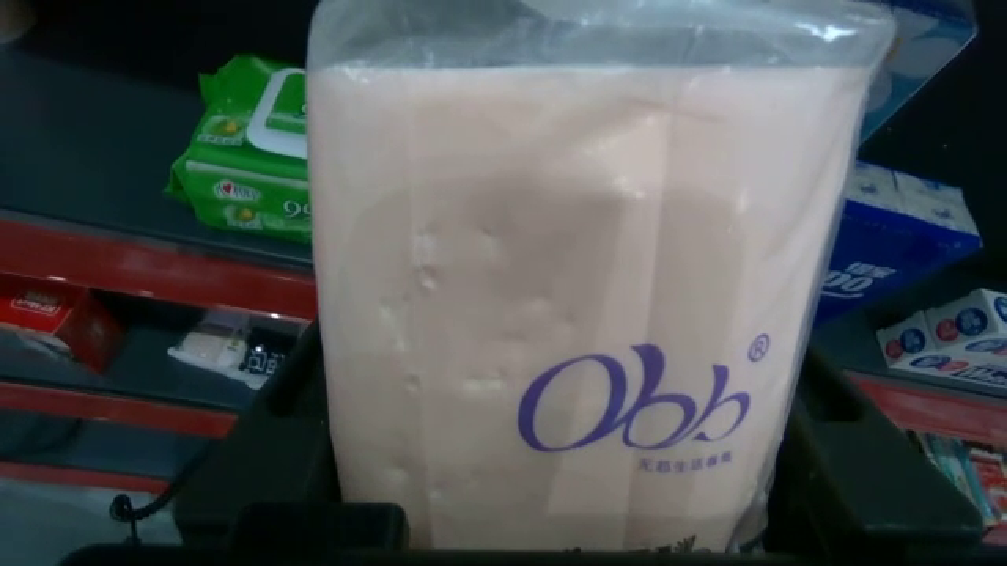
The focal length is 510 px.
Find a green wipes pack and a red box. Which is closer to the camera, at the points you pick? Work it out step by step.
Green wipes pack: at (239, 172), depth ≈ 31.0 cm
Red box: at (54, 313), depth ≈ 58.6 cm
Comparison: 31.0 < 58.6
Closer: green wipes pack
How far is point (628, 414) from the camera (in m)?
0.066
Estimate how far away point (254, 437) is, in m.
0.075
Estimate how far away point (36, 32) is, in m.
0.404
